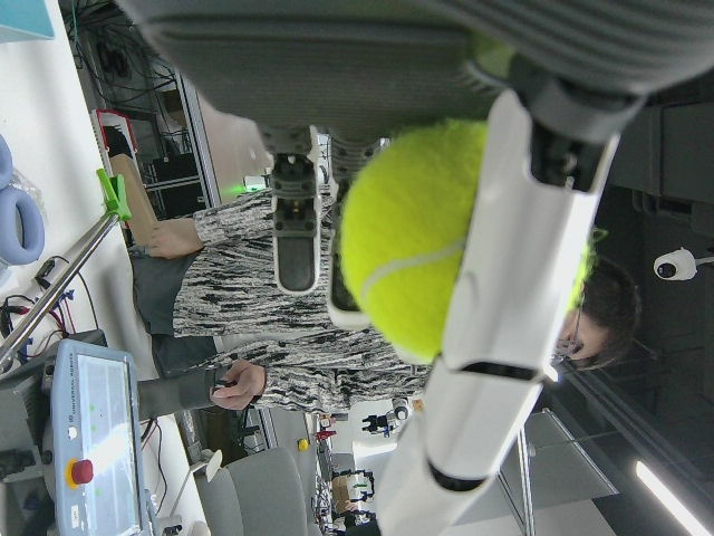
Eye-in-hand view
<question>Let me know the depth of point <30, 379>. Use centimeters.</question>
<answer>67.5</answer>
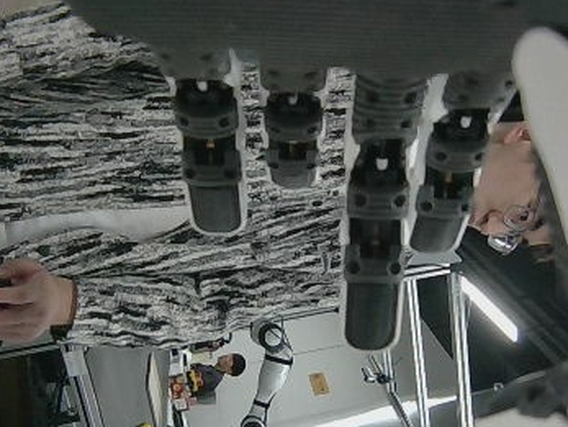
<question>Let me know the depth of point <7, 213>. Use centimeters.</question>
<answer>105.9</answer>
